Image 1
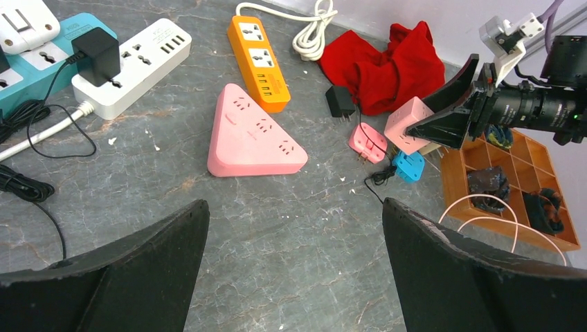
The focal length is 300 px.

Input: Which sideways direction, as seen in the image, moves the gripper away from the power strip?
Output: Right
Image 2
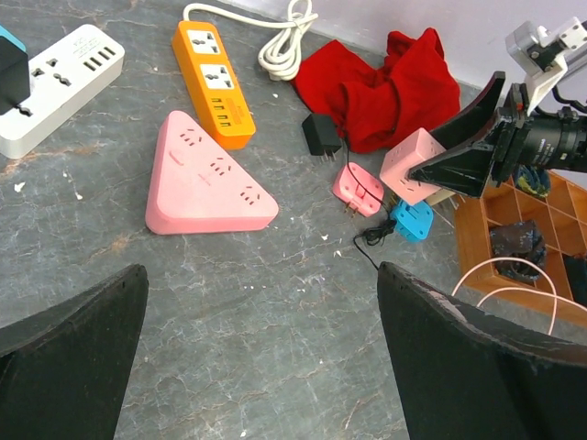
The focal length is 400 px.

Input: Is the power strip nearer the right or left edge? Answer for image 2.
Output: Left
